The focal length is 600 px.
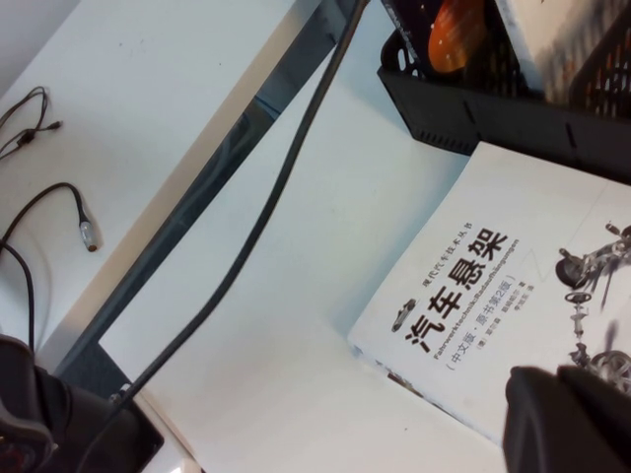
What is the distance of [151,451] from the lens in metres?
0.521

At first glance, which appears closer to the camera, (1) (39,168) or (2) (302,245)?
(2) (302,245)

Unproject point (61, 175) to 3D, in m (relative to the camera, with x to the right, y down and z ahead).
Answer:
(-0.365, -0.107, 0.874)

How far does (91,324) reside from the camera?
0.732 metres

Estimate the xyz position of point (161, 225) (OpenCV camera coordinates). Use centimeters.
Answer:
(-19.2, -3.1, 75.8)

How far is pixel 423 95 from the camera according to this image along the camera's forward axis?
480 millimetres

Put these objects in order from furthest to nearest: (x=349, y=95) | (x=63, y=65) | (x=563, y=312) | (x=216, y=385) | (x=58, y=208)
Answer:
(x=63, y=65) → (x=58, y=208) → (x=349, y=95) → (x=216, y=385) → (x=563, y=312)

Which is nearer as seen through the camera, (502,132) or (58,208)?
(502,132)

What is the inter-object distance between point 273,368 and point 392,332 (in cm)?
12.6

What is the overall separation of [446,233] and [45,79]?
2.938 feet

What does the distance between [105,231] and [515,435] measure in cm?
70.3

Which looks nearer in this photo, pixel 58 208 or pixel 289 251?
pixel 289 251

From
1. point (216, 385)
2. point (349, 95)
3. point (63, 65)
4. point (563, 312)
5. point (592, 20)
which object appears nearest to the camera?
point (563, 312)

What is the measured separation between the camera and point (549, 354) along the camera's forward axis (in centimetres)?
37.5

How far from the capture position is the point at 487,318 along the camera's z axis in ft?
1.335

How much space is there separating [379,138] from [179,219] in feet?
0.971

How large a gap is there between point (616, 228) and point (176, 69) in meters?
0.662

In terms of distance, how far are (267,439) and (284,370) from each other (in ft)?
0.188

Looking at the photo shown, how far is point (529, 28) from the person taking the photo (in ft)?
1.328

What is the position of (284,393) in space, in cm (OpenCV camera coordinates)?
(-2.4, 11.9, 49.5)

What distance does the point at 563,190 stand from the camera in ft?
1.395

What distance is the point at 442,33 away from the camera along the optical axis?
1.570 ft

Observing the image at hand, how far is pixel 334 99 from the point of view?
654 millimetres
